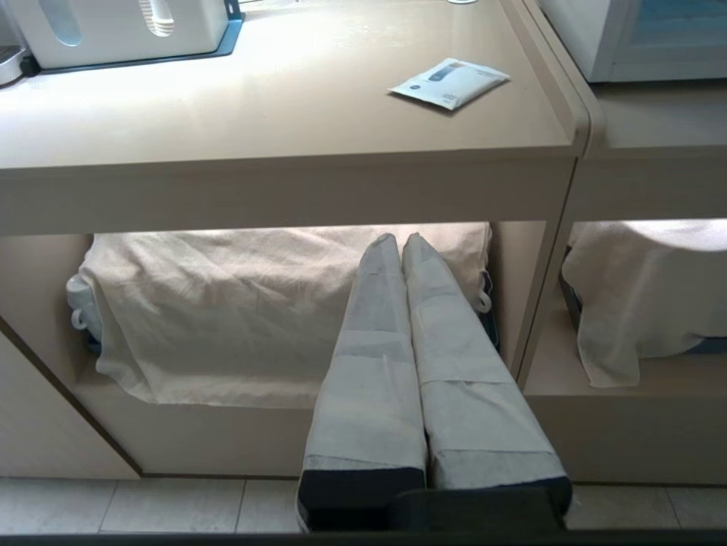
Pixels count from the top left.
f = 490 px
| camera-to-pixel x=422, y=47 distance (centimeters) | 70.6 |
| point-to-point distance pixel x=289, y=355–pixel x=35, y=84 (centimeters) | 58.0 |
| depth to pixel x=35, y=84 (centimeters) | 71.8 |
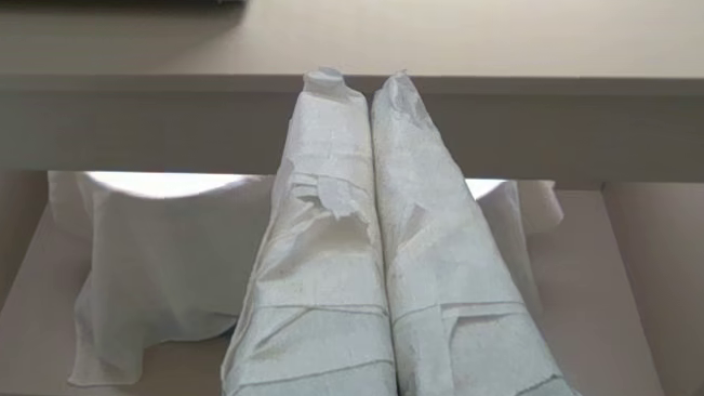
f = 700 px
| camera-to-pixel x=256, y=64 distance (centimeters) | 44.1 |
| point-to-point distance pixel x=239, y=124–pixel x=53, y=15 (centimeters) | 15.4 |
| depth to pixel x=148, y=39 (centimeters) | 45.7 |
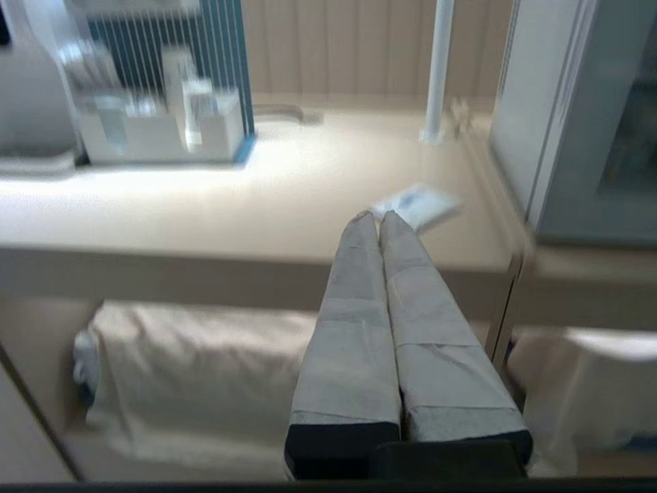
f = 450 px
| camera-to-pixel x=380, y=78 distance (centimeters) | 111.6 |
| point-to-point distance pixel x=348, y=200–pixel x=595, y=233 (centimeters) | 35.7 |
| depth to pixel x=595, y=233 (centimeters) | 58.1 |
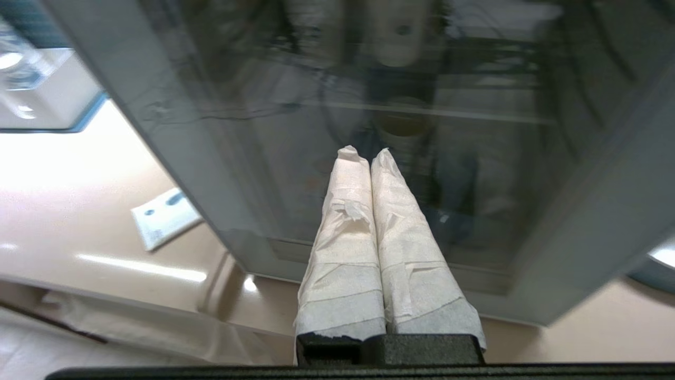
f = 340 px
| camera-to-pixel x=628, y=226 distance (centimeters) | 21.1 |
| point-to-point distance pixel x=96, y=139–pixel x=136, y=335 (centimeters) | 55.4 |
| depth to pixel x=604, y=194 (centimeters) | 20.4 |
